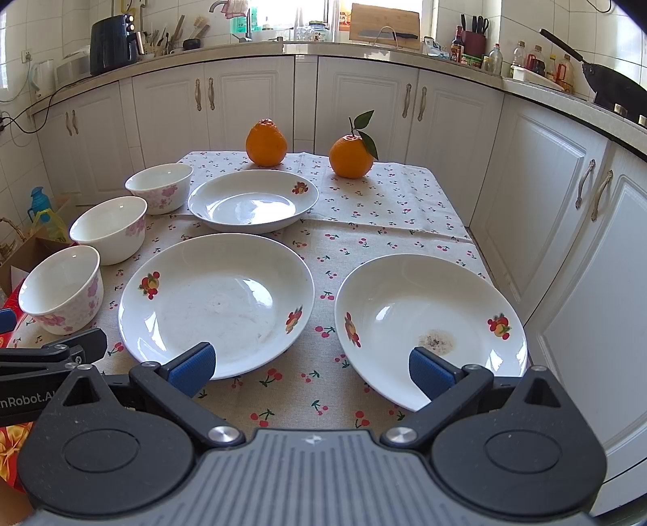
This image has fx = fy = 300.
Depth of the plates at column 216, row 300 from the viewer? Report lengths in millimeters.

281 millimeters

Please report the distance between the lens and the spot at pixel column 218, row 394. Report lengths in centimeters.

21.1 centimeters

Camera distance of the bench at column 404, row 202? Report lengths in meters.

0.472 meters

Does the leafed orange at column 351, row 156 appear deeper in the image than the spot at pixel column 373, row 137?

no

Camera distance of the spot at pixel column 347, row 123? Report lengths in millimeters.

1064 millimeters

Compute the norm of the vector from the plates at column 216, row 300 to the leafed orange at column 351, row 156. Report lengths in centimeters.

35.5 centimeters

